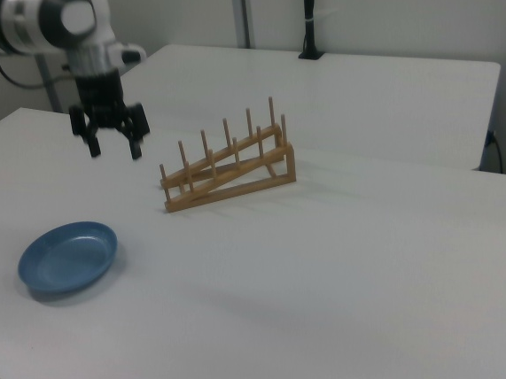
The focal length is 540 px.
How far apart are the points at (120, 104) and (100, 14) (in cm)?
15.5
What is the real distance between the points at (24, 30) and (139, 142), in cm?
27.4
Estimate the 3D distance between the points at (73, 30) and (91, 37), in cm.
7.3
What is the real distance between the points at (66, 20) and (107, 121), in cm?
21.0
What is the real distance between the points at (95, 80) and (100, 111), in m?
0.069
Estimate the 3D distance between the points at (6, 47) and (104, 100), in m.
0.172
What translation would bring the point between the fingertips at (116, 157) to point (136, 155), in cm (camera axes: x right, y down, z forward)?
4.2, -0.3, -3.0
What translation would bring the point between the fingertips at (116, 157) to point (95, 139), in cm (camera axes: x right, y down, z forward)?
-4.2, -3.3, 0.9
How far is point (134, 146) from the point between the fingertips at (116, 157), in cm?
5.8
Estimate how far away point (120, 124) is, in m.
0.954
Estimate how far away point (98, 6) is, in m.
0.859
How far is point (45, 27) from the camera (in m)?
0.766
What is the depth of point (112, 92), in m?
0.917
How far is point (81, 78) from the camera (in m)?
0.918
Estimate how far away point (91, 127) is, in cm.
96.4
